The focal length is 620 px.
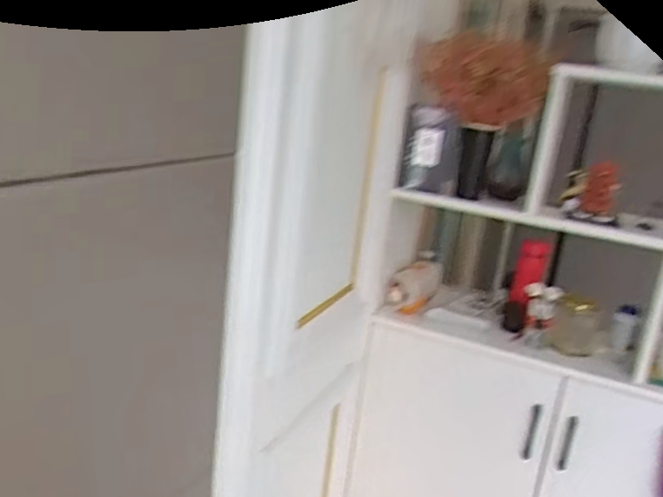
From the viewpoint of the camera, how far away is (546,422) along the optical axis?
1361mm

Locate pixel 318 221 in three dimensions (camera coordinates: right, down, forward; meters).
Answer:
(-0.026, -0.052, 1.167)

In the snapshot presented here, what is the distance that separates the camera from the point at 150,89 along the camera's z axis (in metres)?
0.833

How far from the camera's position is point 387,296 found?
61.18 inches

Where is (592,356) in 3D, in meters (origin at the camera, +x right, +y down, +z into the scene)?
(0.584, 0.243, 1.383)

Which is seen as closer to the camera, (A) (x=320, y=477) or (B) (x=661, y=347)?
(B) (x=661, y=347)

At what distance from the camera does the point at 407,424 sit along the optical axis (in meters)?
1.642

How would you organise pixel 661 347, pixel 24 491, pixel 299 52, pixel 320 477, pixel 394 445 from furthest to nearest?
1. pixel 394 445
2. pixel 320 477
3. pixel 661 347
4. pixel 299 52
5. pixel 24 491

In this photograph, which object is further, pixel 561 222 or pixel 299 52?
pixel 561 222

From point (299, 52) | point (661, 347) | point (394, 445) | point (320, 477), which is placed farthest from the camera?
point (394, 445)

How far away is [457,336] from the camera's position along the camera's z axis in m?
1.456

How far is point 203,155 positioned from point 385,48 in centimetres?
46.2

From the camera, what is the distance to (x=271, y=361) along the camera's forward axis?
1010 mm

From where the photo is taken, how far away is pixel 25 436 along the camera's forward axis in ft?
2.465

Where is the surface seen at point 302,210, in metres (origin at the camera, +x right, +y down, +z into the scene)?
(-0.046, -0.059, 0.965)

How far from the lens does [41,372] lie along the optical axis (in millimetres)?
769

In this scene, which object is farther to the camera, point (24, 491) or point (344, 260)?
point (344, 260)

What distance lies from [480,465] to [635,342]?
0.477 metres

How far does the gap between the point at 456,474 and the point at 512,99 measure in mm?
950

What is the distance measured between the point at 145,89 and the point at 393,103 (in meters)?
0.604

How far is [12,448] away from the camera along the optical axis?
746 millimetres

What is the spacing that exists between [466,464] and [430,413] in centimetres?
15.3

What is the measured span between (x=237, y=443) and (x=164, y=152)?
1.541 ft
